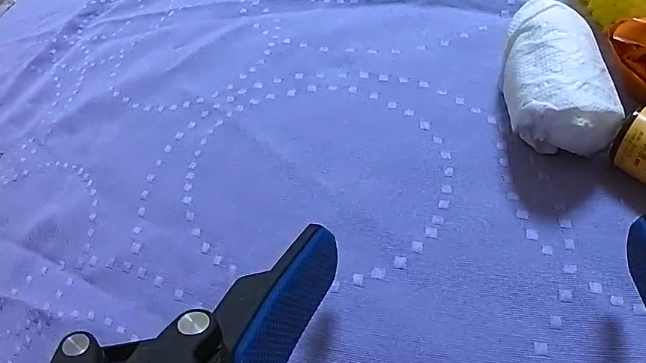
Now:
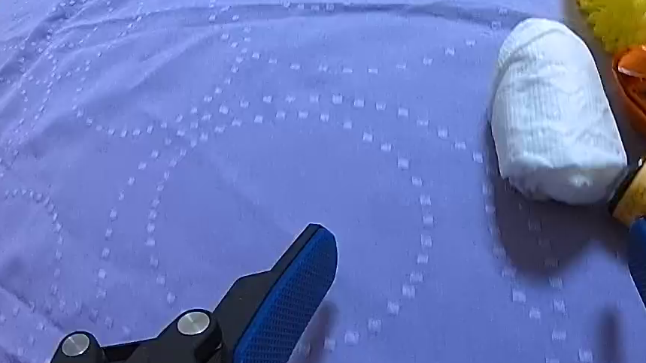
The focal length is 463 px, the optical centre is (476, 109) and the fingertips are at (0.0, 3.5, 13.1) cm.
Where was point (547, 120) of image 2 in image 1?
[551, 74]
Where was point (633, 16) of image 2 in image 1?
out of view
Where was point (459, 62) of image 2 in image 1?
[472, 44]
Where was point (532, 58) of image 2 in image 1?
[537, 27]
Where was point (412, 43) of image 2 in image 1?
[430, 29]
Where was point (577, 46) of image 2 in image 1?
[576, 18]
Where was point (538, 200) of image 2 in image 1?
[548, 152]
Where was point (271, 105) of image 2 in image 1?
[303, 81]
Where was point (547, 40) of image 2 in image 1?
[550, 13]
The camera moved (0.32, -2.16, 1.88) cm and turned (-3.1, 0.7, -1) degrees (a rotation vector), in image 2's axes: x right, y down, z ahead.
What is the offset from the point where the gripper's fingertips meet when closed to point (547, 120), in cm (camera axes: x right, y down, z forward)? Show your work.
Match in image 1: (551, 74)
Lens distortion: small
Corrected for the turn = (551, 74) rotated by (3.1, -0.7, 1) degrees = (546, 50)
Shift in y = 50 - 120 = -70 px
Pixels from centre = 50 - 109 = -59 px
Depth = (focal length * move down - pixels from centre * move ahead) / shift = (463 * (-2.16) - (-59) * 1.88) / (-70) = (-1000.08 - (-110.92)) / (-70) = -889.16 / (-70) = 12.7 cm
Right of the camera = (x - centre x) * depth / focal length = (547 - 476) * 12.7 / 463 = 1.9 cm
Down from the camera = (y - centre y) * depth / focal length = (120 - 109) * 12.7 / 463 = 0.3 cm
Offset = (right, down, depth) - fingertips = (1.9, 0.3, 12.7) - (0.0, 3.5, 13.1) = (1.9, -3.2, -0.4) cm
Is that point where the fingertips would close? no
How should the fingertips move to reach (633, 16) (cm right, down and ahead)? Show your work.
Match in image 1: out of view, so can't triangulate
Depth by eye ~ 15.9 cm
Right of the camera ~ 5.7 cm
Down from the camera ~ -3.4 cm
Offset = (right, down, depth) - fingertips = (5.7, -3.4, 15.9) - (0.0, 3.5, 13.1) = (5.7, -6.9, 2.8) cm
Is that point where the fingertips would close? no
